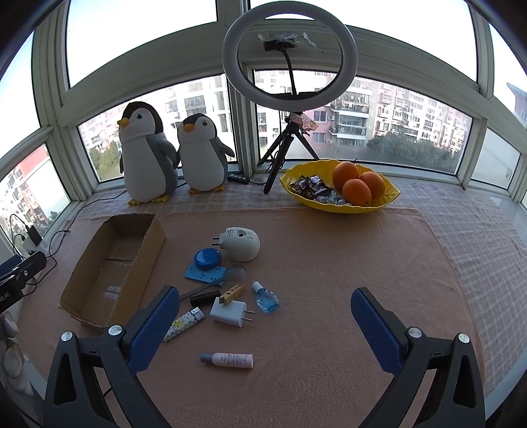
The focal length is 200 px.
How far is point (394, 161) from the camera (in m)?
0.585
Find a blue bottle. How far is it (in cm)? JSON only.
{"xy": [265, 299], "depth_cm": 30.1}
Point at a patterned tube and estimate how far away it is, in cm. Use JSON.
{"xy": [184, 323], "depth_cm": 27.2}
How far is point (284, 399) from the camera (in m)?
0.194
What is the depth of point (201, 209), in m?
0.493
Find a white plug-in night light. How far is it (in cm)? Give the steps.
Location: (240, 244)
Edges: (218, 244), (260, 244)
Size in the image = 260 - 218 = 42 px
Physical size: about 7.3 cm
Distance = focal length * physical size / size in the image = 200 * 7.3 / 42 = 34.8 cm
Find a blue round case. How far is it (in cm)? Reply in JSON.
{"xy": [206, 257], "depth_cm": 35.6}
